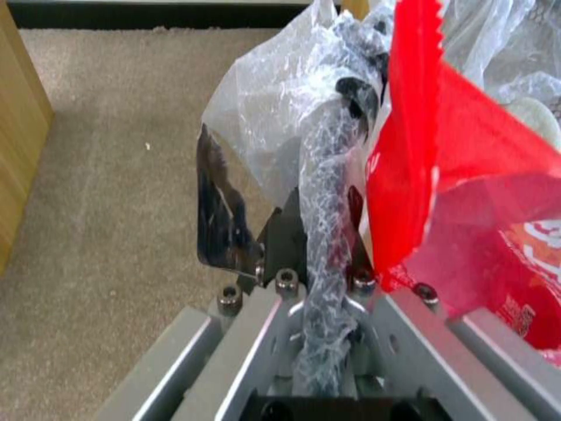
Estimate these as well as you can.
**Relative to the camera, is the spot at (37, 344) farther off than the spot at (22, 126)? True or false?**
False.

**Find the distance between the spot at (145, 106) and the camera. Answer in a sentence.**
In camera coordinates, the spot at (145, 106) has a depth of 60.3 centimetres.

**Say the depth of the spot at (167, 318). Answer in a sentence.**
The range from the camera to the spot at (167, 318) is 38.3 centimetres.

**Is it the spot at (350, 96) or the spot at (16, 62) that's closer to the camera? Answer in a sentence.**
Looking at the spot at (350, 96) and the spot at (16, 62), what sits nearer the lens is the spot at (350, 96).

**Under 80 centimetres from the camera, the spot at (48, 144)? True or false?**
True.

